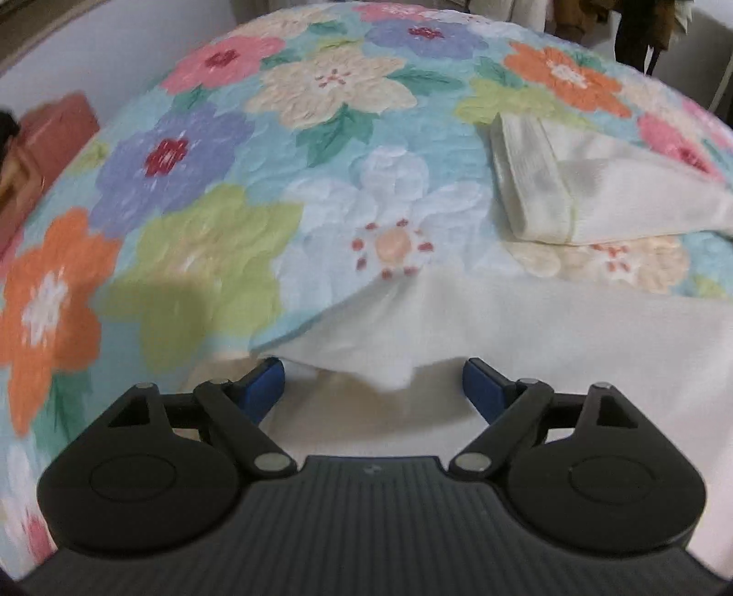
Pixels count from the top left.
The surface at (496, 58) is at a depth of 0.313 metres.
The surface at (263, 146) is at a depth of 0.233 metres.
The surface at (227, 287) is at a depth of 0.173 metres.
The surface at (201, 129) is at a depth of 0.253 metres.
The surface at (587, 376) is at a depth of 0.138 metres.
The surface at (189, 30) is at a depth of 0.636 metres.
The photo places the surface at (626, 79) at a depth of 0.328 metres.
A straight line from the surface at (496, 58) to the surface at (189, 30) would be 0.839 metres long.
